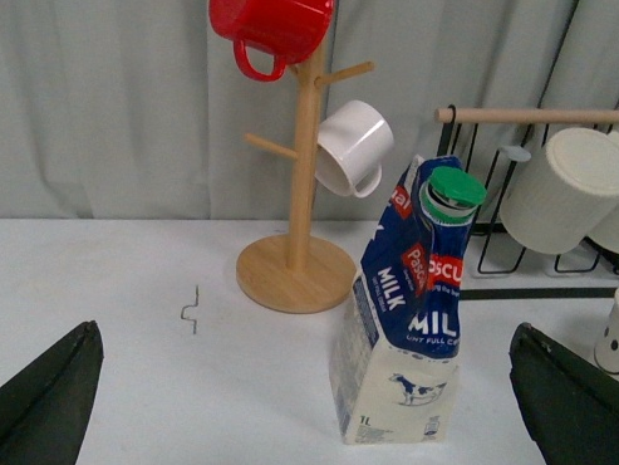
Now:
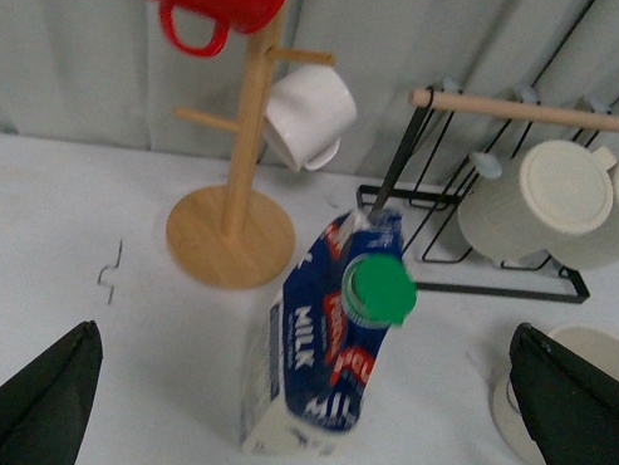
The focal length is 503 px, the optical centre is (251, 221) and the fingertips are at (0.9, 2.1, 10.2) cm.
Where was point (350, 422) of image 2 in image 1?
[452, 340]
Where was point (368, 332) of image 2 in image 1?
[452, 231]
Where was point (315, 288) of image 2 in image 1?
[391, 252]
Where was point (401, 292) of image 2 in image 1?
[474, 185]
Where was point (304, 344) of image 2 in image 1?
[392, 292]
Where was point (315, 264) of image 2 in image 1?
[388, 231]
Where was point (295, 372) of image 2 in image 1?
[390, 312]
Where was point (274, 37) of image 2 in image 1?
[319, 69]
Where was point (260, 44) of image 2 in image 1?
[309, 75]
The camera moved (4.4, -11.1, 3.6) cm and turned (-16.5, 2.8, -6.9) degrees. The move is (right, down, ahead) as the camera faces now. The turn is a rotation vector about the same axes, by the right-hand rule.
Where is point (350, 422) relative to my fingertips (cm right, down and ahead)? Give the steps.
Same point in image 1: (452, 340)
Lens distortion: small
Without the rotation = (452, 340) rotated by (16.5, -2.8, 6.9) degrees = (412, 213)
Disparity in y = 213 - 422 = -209 px
Pixels from centre = 213 - 221 = -8 px
Depth = (focal length · move down - pixels from centre · move ahead) / disparity = (503 · (-11.1) - (-8) · 3.6) / (-209) = (-5583.3 - (-28.8)) / (-209) = -5554.5 / (-209) = 26.6 cm
Right of the camera = (x - centre x) · depth / focal length = (350 - 251) · 26.6 / 503 = 5.2 cm
Down from the camera = (y - centre y) · depth / focal length = (422 - 221) · 26.6 / 503 = 10.6 cm
From the fingertips = (right, down, depth) - fingertips = (5.2, 10.6, 26.6) - (0.9, 2.1, 10.2) = (4.3, 8.5, 16.4) cm
Would the fingertips close on that exact spot? no
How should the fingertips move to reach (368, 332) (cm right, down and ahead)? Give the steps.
Same point in image 1: (452, 231)
Lens distortion: small
Without the rotation = (452, 231) rotated by (16.5, -2.8, 6.9) degrees = (436, 108)
Disparity in y = 108 - 332 = -224 px
Pixels from centre = 108 - 221 = -113 px
Depth = (focal length · move down - pixels from centre · move ahead) / disparity = (503 · (-11.1) - (-113) · 3.6) / (-224) = (-5583.3 - (-406.8)) / (-224) = -5176.5 / (-224) = 23.1 cm
Right of the camera = (x - centre x) · depth / focal length = (368 - 251) · 23.1 / 503 = 5.4 cm
Down from the camera = (y - centre y) · depth / focal length = (332 - 221) · 23.1 / 503 = 5.1 cm
From the fingertips = (right, down, depth) - fingertips = (5.4, 5.1, 23.1) - (0.9, 2.1, 10.2) = (4.5, 3.0, 12.9) cm
Would the fingertips close on that exact spot? no
